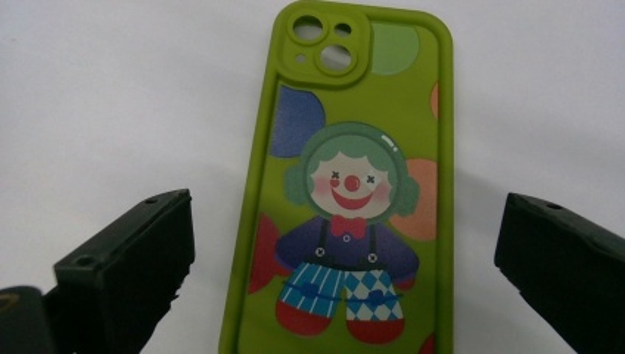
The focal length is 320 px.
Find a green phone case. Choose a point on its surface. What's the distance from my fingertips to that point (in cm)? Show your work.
Where the fingertips would meet: at (337, 201), depth ≈ 11.2 cm
Green phone case: at (347, 111), depth ≈ 12.9 cm
Ahead = object depth − fingertip depth = 12.9 − 11.2 = 1.7 cm
Right of the fingertips ≈ 0.5 cm
Down from the fingertips ≈ -3.5 cm
Total distance = √(ahead² + right² + down²) = √(1.7² + 0.5² + (-3.5)²) = 3.9 cm
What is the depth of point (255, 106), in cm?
13.3
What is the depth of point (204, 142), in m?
0.13
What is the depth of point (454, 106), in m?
0.13
